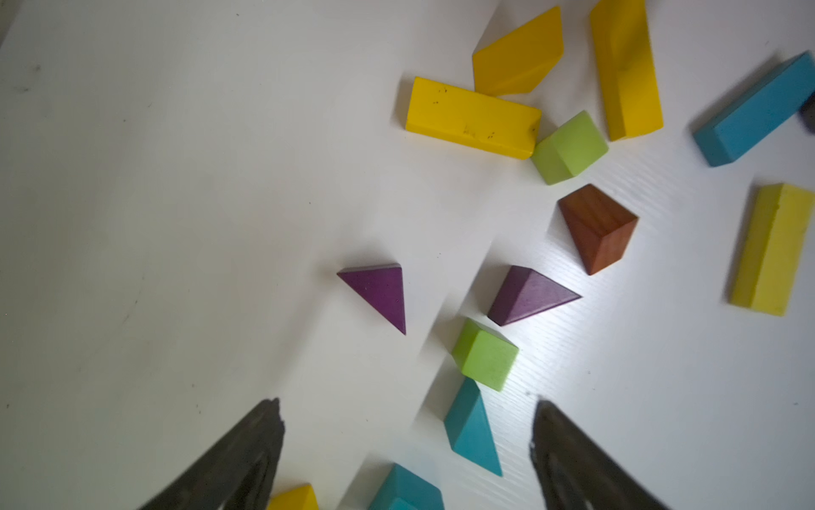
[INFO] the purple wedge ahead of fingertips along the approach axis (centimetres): 9.6
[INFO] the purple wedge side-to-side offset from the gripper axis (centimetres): 1.8 to the left
